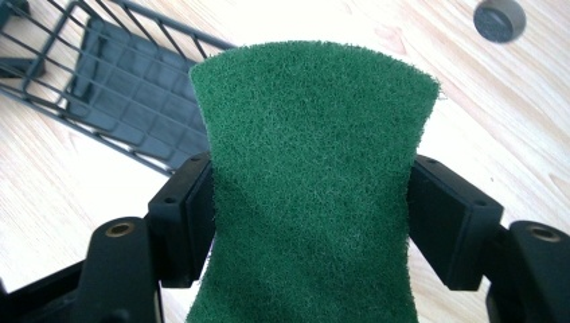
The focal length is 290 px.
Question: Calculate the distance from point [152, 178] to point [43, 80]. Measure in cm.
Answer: 15.6

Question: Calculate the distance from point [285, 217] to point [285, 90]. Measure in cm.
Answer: 3.4

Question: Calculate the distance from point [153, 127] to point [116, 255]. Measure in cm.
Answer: 22.6

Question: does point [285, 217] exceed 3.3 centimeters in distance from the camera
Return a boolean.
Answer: True

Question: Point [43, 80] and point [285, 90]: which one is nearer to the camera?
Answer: point [285, 90]

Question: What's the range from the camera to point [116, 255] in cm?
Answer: 5.8

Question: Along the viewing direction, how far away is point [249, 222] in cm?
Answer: 8.2

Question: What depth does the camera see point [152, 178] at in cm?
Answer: 27.7

